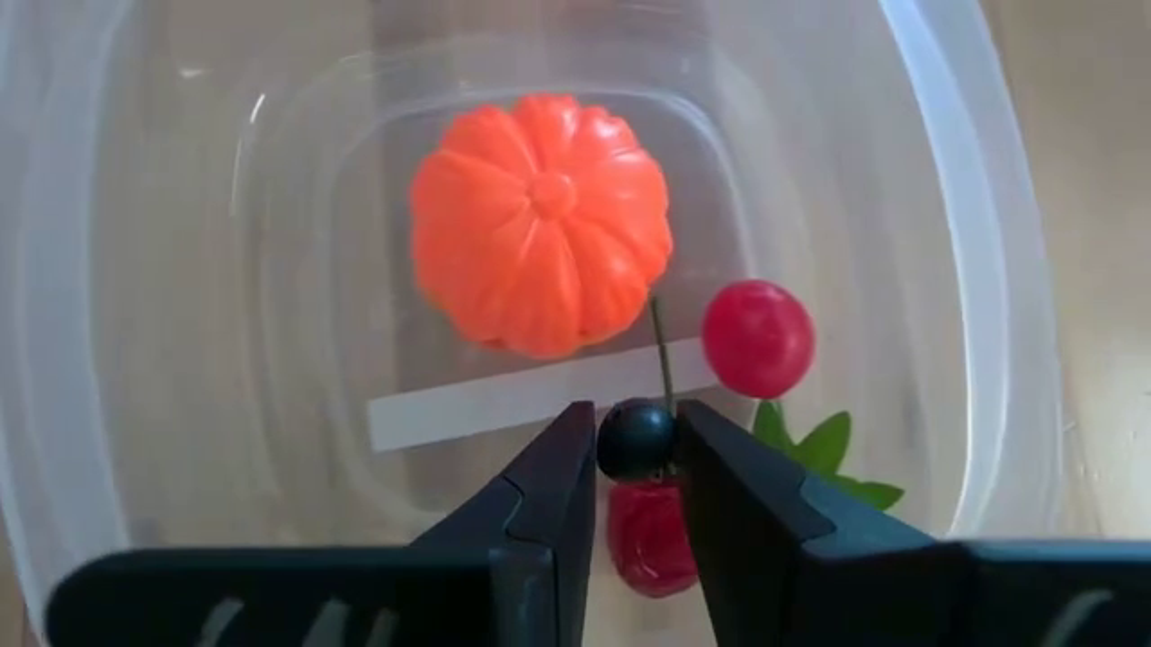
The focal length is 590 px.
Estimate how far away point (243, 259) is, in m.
0.14
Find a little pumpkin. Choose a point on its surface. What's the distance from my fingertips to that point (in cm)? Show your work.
Where the fingertips would meet: at (643, 426), depth ~ 10.9 cm
Little pumpkin: at (542, 234), depth ~ 10.5 cm
Forward = object depth - fingertip depth = 10.5 - 10.9 = -0.4 cm
Right of the fingertips ~ -1.8 cm
Down from the fingertips ~ -3.5 cm
Straight-line distance = sqrt(forward**2 + right**2 + down**2) = sqrt((-0.4)**2 + (-1.8)**2 + (-3.5)**2) = 4.0 cm
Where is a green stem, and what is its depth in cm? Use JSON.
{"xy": [657, 320], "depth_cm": 14.3}
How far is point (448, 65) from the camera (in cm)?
14.7
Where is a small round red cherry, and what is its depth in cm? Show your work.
Pixel: (758, 320)
Edge pixels: (758, 281), (758, 398)
Apparent span = 398 - 281 = 117 px
Real span ~ 2.7 cm
Distance from the camera = focal length * real span / apparent span = 590 * 2.7 / 117 = 13.6 cm
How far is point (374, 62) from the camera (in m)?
0.14
